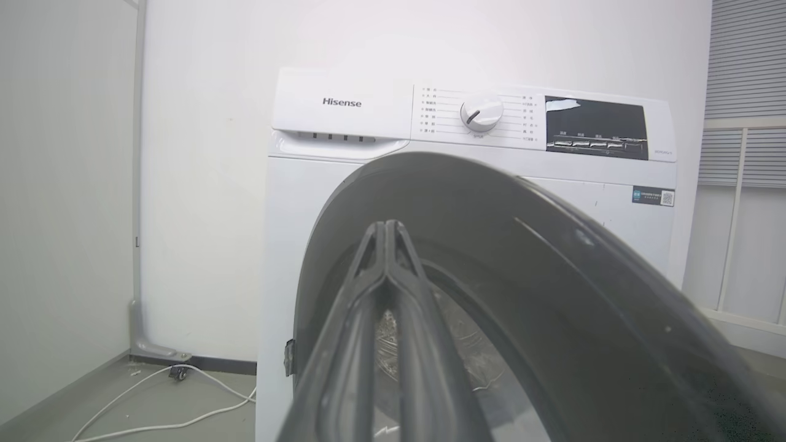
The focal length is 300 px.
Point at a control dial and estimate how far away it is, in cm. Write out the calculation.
Location: (481, 112)
Edges: (460, 112), (502, 112)
Span in pixels = 502 - 460 = 42 px
Physical span: about 5.7 cm
Distance from the camera = focal length * physical span / span in pixels = 300 * 5.7 / 42 = 40.7 cm
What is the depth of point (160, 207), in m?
1.03
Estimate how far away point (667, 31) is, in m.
1.00
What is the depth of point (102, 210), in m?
0.90
